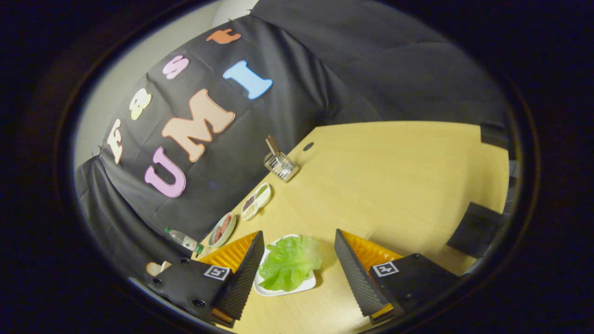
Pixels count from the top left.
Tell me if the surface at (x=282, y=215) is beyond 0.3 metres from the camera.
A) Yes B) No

A)

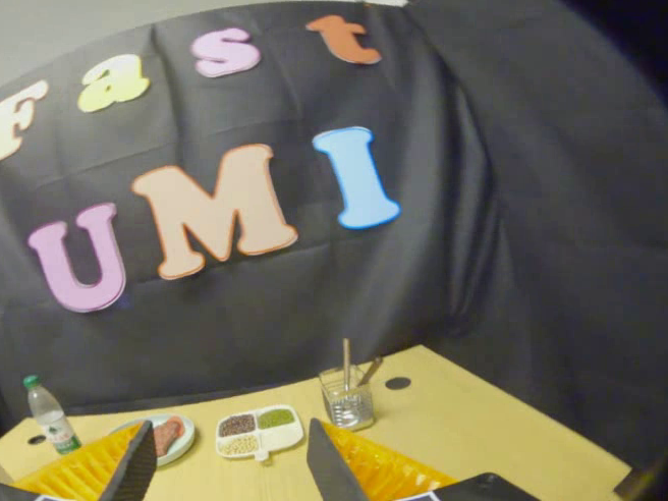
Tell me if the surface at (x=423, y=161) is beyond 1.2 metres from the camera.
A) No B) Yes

A)

